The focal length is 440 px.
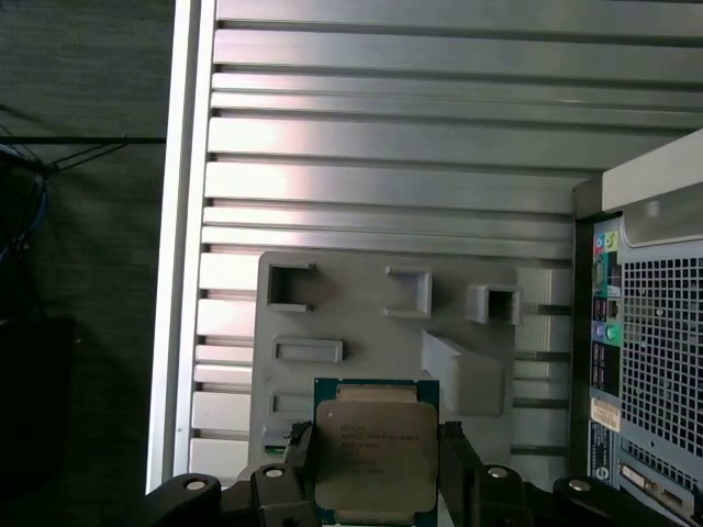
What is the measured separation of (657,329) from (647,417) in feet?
0.193

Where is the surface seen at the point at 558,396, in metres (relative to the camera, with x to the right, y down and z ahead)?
(0.177, 0.109, 0.367)

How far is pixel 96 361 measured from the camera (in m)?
1.205

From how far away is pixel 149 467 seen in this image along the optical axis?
37.2cm

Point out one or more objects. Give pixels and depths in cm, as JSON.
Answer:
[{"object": "computer case", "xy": [659, 331], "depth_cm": 27.3}, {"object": "cpu", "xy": [376, 445], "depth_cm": 15.2}, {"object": "grey fixture", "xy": [363, 313], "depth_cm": 36.6}]

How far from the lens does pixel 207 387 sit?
1.232 feet

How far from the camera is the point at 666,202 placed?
0.269m

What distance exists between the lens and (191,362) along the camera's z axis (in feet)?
1.225

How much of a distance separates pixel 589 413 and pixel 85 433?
1.300m

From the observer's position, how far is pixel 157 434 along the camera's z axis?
1.220ft

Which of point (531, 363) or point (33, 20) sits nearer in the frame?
point (531, 363)

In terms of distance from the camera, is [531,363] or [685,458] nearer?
[685,458]

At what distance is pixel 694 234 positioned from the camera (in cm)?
24.5

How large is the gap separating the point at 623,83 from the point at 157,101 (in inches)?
48.29

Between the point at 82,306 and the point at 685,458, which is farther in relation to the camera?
the point at 82,306

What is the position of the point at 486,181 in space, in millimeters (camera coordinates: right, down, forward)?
(118, -74, 375)

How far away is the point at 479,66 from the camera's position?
379mm

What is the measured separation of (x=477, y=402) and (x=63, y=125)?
1.456 meters
